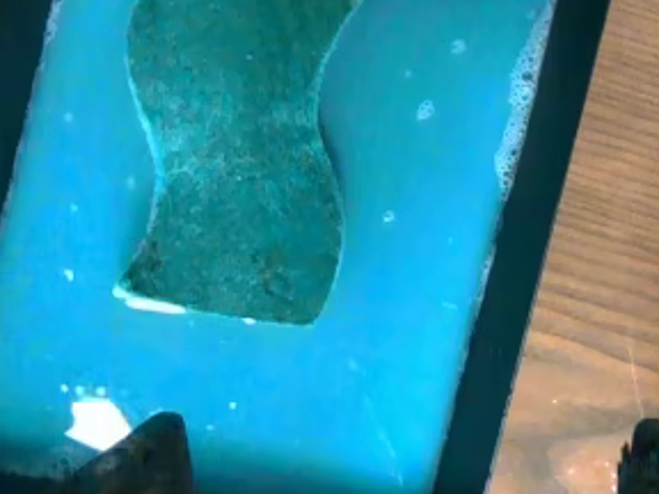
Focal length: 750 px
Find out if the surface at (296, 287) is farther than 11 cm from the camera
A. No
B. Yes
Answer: B.
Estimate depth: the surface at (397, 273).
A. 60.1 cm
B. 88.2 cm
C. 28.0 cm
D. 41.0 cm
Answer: C.
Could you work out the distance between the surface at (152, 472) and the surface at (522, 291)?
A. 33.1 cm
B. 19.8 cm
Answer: B.
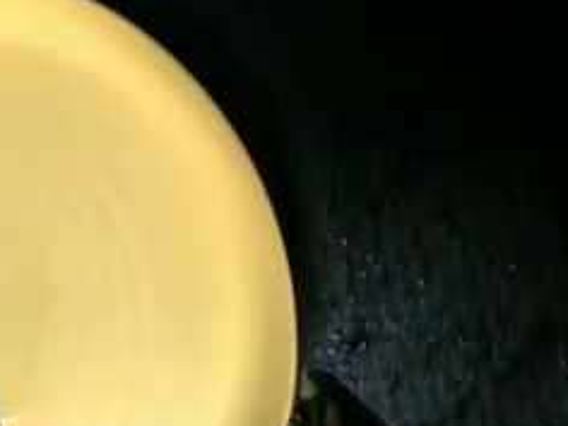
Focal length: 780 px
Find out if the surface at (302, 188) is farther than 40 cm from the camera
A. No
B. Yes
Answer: A.
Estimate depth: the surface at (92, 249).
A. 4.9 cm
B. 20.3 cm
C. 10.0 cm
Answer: B.
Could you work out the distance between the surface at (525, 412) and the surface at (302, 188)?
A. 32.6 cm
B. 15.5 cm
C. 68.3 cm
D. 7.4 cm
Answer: D.
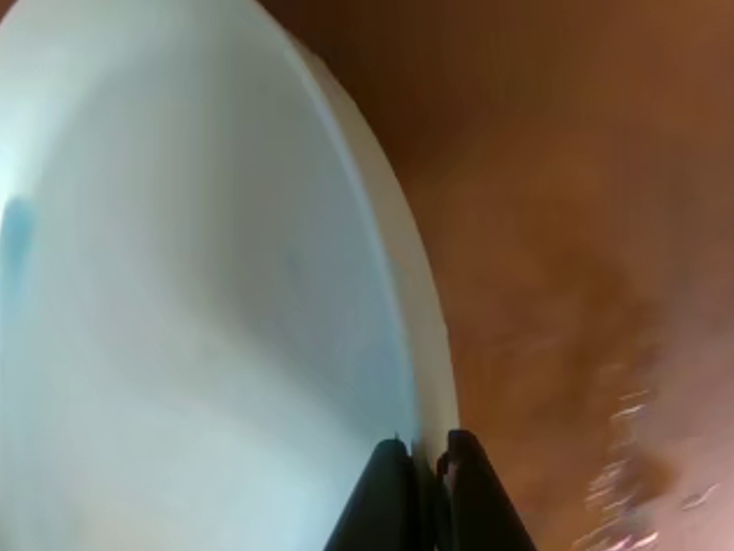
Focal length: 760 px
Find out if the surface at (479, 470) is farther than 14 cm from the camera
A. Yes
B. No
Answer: B.
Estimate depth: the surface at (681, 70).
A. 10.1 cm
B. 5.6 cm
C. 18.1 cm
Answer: C.
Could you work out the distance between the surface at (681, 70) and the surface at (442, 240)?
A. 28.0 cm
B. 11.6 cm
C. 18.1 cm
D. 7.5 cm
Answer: D.
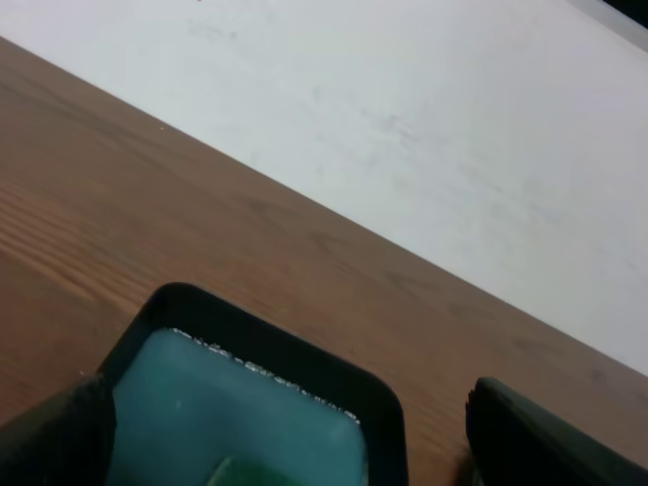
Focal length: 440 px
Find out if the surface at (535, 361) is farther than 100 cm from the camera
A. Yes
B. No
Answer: B.
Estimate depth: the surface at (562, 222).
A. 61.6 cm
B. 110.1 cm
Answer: A.
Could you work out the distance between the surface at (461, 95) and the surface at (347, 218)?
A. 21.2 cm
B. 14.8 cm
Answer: A.
